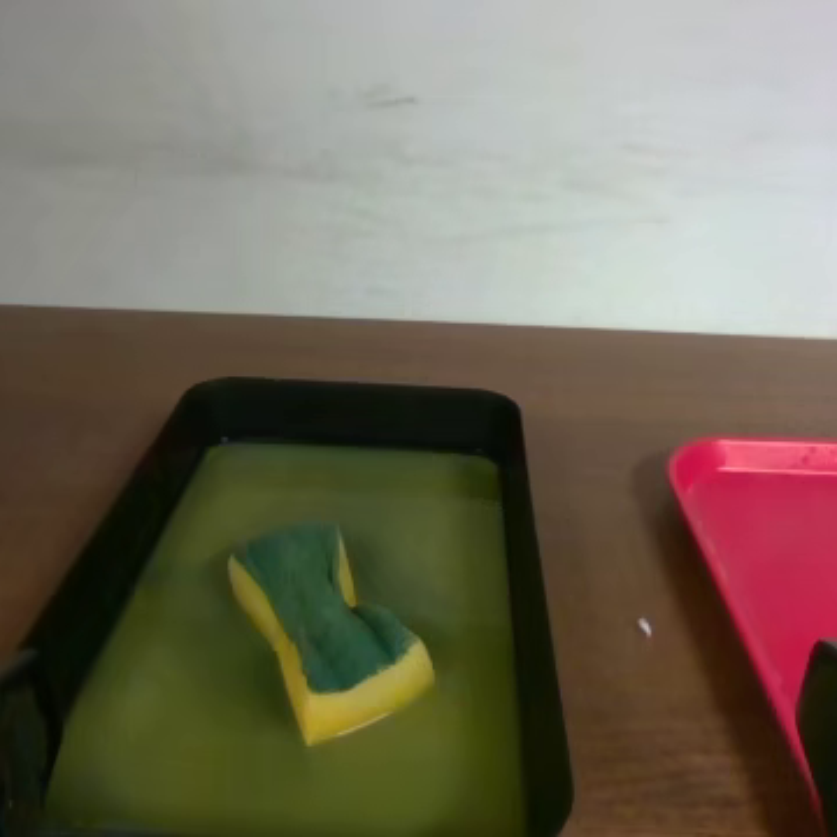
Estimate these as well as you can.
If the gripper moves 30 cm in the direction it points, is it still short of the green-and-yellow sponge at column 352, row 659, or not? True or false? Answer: false
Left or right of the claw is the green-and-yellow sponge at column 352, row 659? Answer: left
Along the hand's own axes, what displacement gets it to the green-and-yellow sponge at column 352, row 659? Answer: left: 2.9 cm, down: 12.8 cm, forward: 13.9 cm
